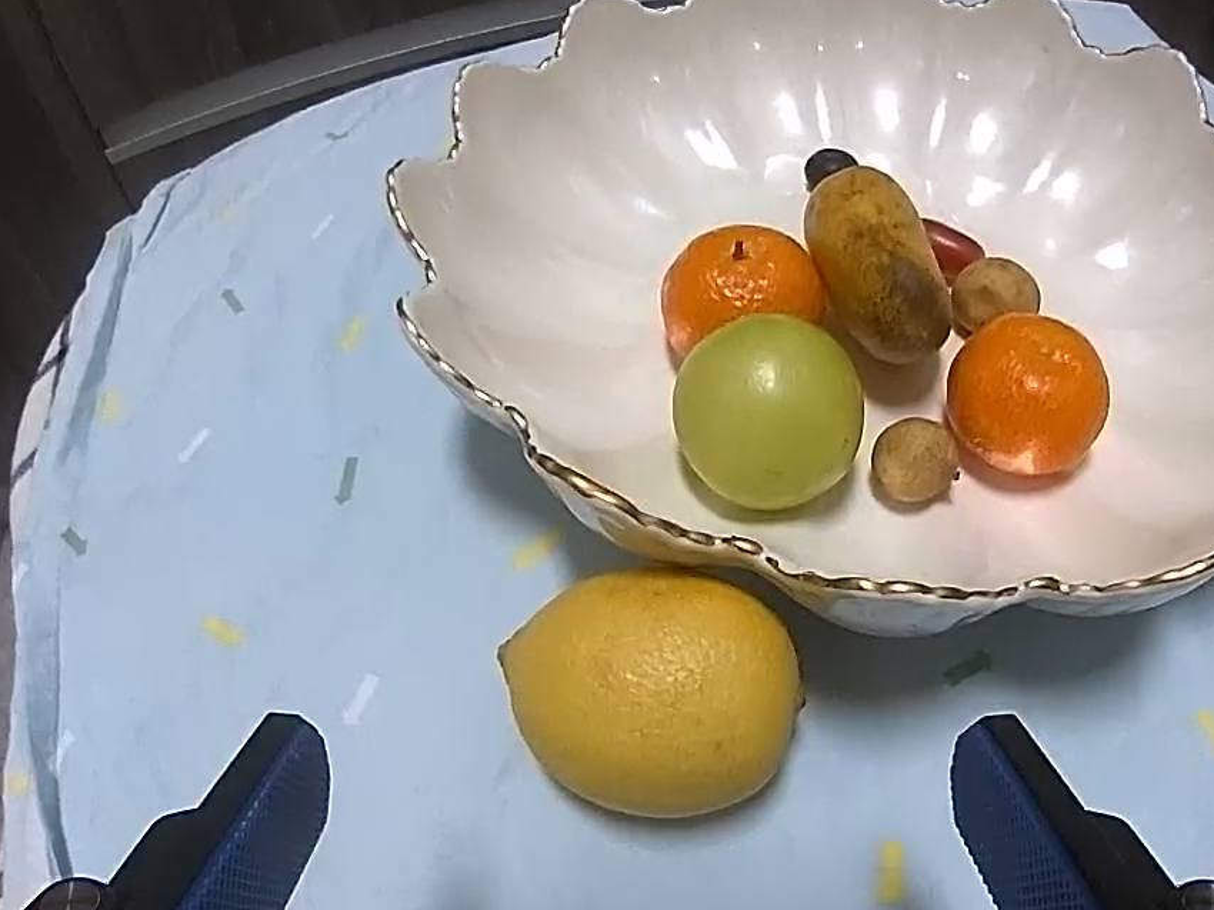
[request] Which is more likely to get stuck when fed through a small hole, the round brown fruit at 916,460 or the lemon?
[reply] the lemon
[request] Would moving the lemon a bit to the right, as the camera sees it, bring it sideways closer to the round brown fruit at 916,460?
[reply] yes
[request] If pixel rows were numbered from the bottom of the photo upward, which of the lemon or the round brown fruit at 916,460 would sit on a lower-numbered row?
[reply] the lemon
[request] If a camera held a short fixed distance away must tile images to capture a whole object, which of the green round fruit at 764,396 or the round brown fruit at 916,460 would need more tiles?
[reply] the green round fruit
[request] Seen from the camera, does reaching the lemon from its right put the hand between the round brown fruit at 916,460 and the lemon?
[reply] yes
